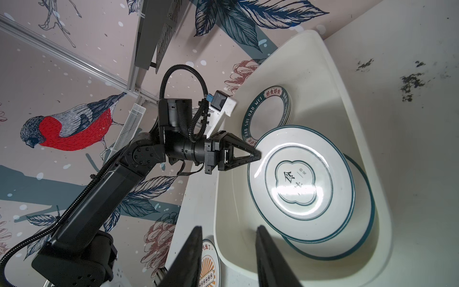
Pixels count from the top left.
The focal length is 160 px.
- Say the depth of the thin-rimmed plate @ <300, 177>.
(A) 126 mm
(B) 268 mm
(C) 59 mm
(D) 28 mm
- (B) 268 mm
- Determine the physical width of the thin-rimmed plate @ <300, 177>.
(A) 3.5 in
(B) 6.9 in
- (B) 6.9 in
